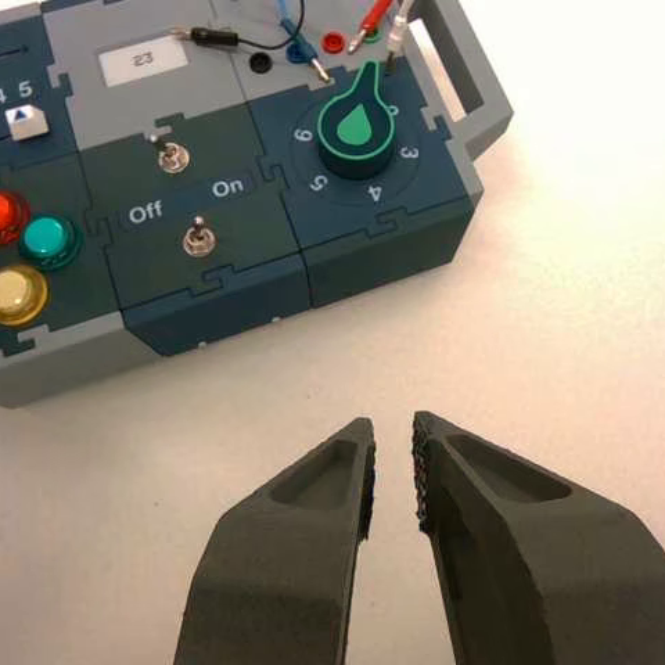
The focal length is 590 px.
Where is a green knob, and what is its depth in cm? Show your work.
Pixel: (356, 121)
Endpoints: (356, 78), (356, 179)
Size in the image = 179 - 78 = 101 px
True size ≈ 5.6 cm
Depth = focal length · true size / size in the image = 590 · 5.6 / 101 = 32.7 cm
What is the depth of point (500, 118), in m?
0.345
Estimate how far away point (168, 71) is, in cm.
34.9
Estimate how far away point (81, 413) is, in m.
0.381
